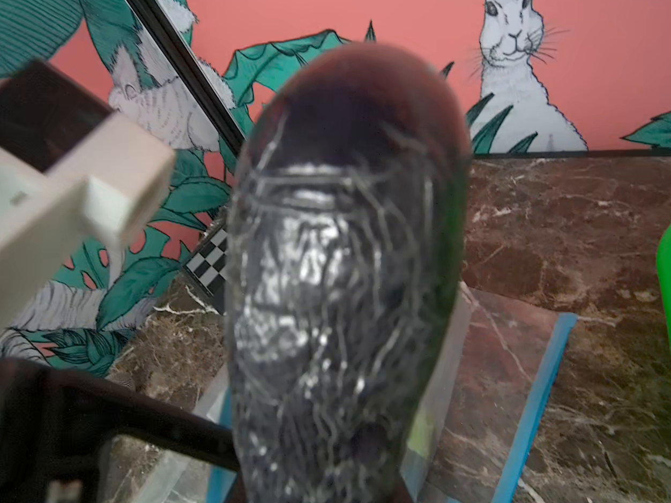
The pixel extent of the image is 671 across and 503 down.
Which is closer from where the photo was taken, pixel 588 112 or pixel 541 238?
pixel 541 238

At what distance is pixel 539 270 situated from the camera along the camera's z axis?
392 mm

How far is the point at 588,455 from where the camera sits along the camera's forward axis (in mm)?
289

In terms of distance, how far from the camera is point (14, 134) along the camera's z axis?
8.7 centimetres

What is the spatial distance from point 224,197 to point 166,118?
188 millimetres

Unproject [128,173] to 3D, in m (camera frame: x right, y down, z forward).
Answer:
(-0.057, -0.020, 0.097)

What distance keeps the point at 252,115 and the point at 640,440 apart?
27.26 inches

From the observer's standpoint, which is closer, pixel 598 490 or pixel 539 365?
pixel 598 490

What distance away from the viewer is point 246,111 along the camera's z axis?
70.6 centimetres

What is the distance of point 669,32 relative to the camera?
1.218 feet

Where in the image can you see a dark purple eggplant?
(349,277)

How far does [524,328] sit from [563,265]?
0.261ft

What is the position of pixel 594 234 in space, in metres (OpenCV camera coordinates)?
(0.267, -0.016, 0.393)

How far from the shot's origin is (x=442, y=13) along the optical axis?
440 mm

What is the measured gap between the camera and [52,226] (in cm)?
9.0

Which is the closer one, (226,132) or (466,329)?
(466,329)

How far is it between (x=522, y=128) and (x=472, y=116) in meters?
0.07

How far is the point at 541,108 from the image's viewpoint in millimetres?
471
